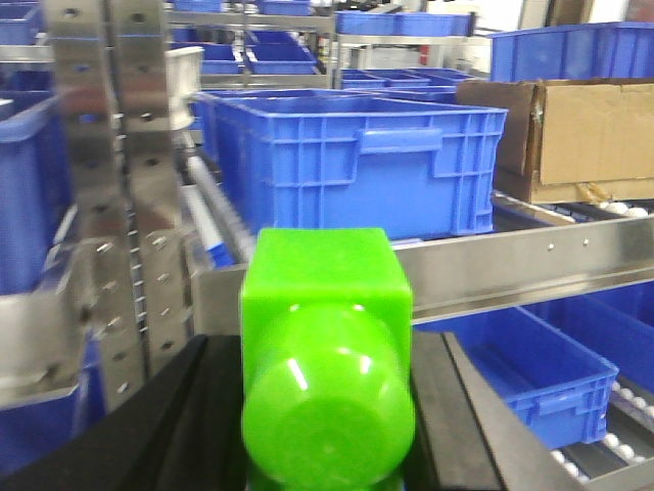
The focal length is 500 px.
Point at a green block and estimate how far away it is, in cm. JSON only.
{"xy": [328, 338], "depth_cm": 8.2}
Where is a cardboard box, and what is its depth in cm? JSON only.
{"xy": [581, 134], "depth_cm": 75.6}
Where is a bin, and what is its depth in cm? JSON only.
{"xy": [358, 164], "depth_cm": 57.7}
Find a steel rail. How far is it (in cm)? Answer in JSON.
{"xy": [510, 261], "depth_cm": 68.6}
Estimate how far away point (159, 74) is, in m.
0.527
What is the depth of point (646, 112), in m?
0.735
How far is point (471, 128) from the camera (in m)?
0.609
